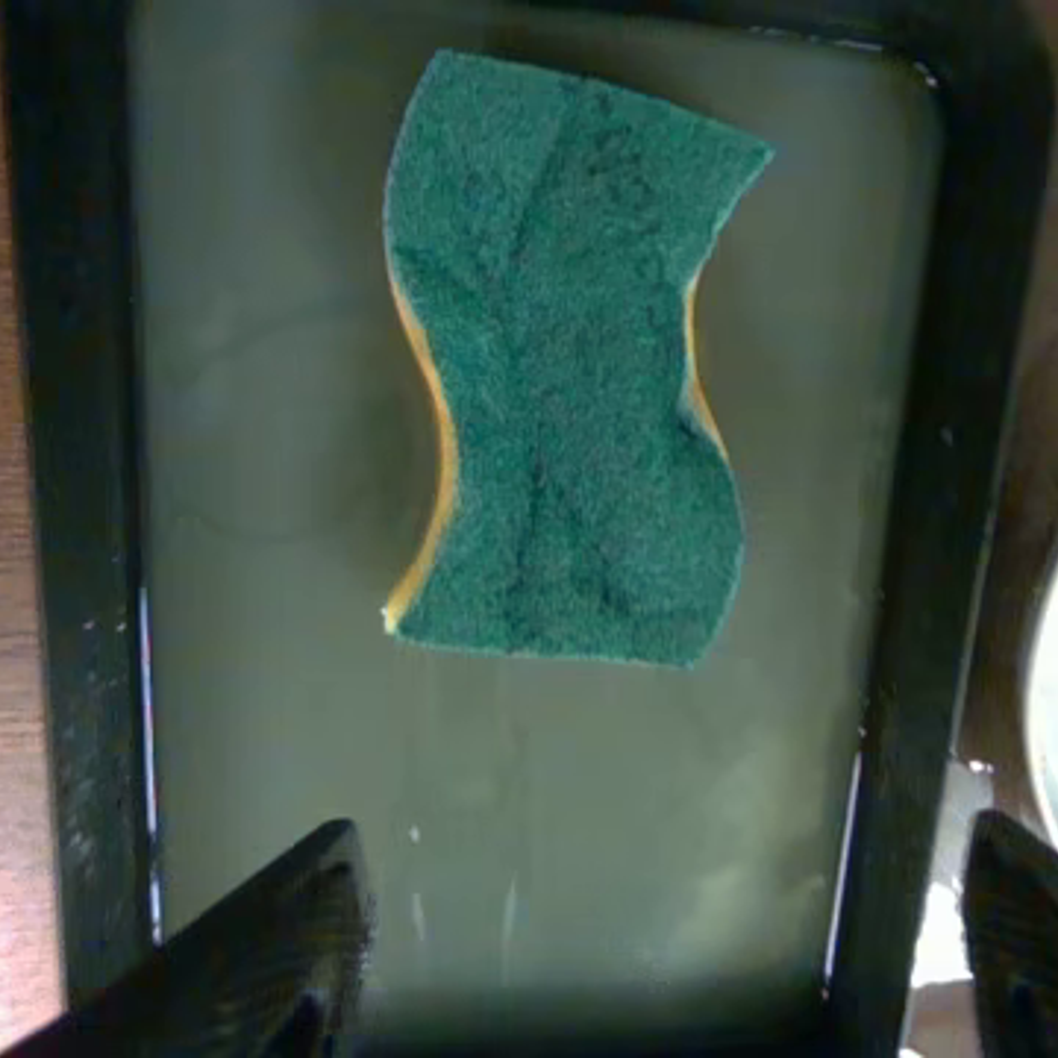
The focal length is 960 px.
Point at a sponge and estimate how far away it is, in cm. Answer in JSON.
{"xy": [568, 186], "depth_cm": 18.3}
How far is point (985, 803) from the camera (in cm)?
26.8
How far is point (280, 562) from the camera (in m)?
0.216
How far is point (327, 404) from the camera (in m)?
0.210
